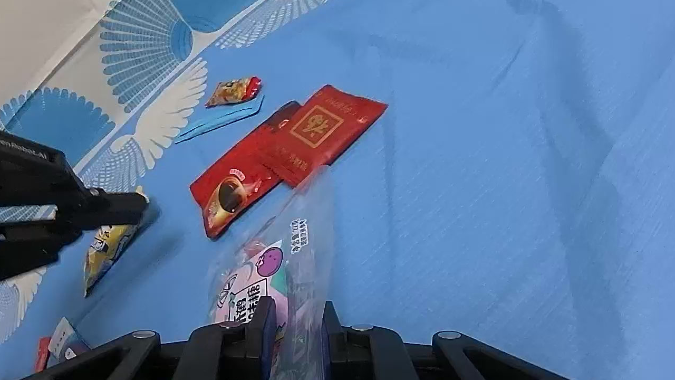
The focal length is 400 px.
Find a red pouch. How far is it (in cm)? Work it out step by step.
Position in the image: (334, 118)
Opposite edges: (276, 174), (356, 96)
Size in the image = sqrt((356 - 276)**2 + (174 - 96)**2) = 112 px
Physical size ~ 7.4 cm
Distance from the camera = focal length * physical size / size in the image = 400 * 7.4 / 112 = 26.4 cm
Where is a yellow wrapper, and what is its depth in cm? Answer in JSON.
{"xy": [111, 239], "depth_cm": 32.4}
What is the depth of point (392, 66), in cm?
25.7
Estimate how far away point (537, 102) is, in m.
0.17
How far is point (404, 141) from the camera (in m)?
0.22
